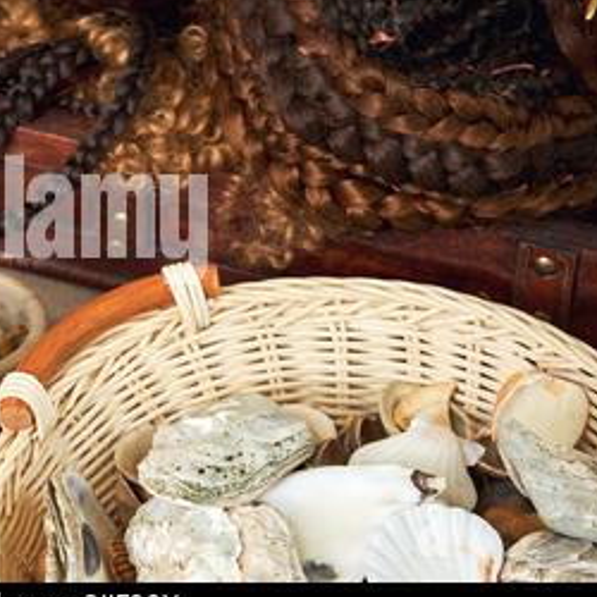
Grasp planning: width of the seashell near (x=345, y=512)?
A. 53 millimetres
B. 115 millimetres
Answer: A
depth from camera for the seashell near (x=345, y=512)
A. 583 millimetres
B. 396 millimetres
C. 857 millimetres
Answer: C
